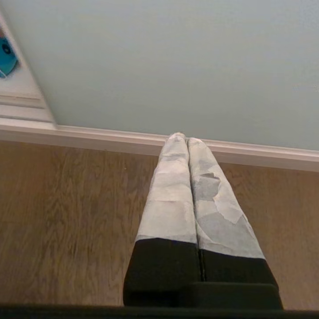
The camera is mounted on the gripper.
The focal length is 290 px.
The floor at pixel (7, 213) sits 27.9 inches from the camera.
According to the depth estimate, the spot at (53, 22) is 17.7 inches from the camera.
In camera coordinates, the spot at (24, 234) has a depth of 27.1 inches.
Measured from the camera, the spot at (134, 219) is 28.3 inches away.
